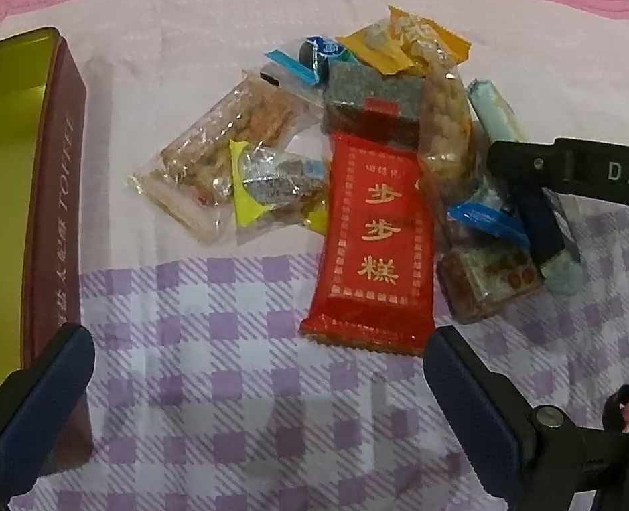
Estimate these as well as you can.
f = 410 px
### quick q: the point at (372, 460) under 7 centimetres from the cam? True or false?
false

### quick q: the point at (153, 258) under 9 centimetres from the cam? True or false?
false

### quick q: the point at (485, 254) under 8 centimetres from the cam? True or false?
false

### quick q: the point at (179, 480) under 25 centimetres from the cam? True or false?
true

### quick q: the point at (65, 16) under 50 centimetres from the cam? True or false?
true

